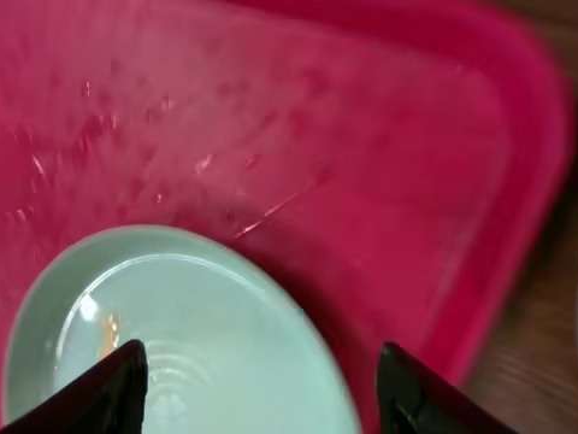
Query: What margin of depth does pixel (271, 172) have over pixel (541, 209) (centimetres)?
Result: Subtracting the depth of pixel (541, 209) from that of pixel (271, 172) gives 2.4 centimeters.
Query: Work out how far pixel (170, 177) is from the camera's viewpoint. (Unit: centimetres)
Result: The camera sees pixel (170, 177) at a depth of 18.1 centimeters.
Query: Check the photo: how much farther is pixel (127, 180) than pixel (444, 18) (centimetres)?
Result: Pixel (127, 180) is more remote from the camera than pixel (444, 18) by 4.0 centimeters.
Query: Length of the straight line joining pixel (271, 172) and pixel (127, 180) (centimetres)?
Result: The distance of pixel (271, 172) from pixel (127, 180) is about 7.6 centimeters.
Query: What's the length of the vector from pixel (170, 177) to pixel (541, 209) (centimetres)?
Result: As the crow flies, pixel (170, 177) to pixel (541, 209) is 15.0 centimeters.
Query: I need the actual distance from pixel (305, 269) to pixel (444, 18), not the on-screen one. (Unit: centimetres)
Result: Pixel (305, 269) and pixel (444, 18) are 11.0 centimeters apart.
